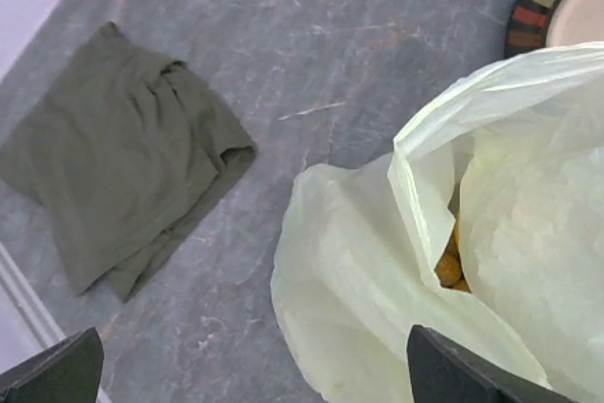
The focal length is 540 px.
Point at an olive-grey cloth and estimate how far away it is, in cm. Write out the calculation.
Location: (121, 158)
Endpoints: (52, 233), (195, 73)
Size in pixels = √((195 − 52)² + (233 − 73)²) = 215 px
Actual size ≈ 24.3 cm
Depth = focal length × actual size / size in pixels = 540 × 24.3 / 215 = 61.0 cm
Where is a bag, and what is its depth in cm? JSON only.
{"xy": [526, 241], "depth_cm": 27.0}
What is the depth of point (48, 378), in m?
0.110
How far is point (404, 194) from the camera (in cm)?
25.4
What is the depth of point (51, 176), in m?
0.618
